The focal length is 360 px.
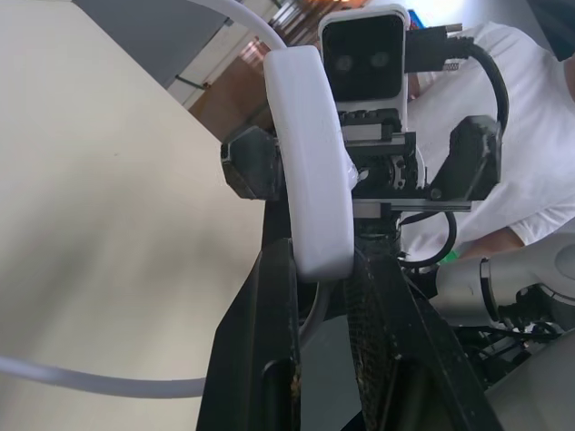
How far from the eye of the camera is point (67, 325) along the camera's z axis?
0.731 ft

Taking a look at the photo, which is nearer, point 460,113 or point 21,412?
point 21,412

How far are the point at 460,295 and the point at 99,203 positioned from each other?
336mm

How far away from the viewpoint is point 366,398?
0.235 ft

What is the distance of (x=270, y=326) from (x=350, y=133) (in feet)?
0.424

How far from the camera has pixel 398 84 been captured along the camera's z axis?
18.1 centimetres

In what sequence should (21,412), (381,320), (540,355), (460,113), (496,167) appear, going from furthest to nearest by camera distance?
(460,113) > (540,355) > (21,412) > (496,167) > (381,320)

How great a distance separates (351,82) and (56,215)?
9.36 inches

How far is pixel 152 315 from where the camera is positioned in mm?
281

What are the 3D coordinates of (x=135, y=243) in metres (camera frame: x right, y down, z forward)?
(-0.135, 0.025, 0.317)

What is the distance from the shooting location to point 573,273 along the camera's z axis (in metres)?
0.278

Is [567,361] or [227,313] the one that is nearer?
[227,313]

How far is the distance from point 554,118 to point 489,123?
2.616 ft

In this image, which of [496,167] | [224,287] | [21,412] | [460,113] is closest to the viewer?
[496,167]

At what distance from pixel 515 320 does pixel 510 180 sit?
56.2 centimetres

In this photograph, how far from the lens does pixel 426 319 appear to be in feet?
0.217

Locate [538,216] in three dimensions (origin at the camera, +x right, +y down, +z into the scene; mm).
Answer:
(548, 2, 773)

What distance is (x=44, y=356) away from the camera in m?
0.201

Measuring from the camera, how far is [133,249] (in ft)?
1.019

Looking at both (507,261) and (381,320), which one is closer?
(381,320)

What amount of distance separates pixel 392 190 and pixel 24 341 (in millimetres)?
216

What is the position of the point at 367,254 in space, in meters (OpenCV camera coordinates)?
(0.018, 0.009, 0.079)

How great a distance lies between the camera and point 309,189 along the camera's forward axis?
8.3cm
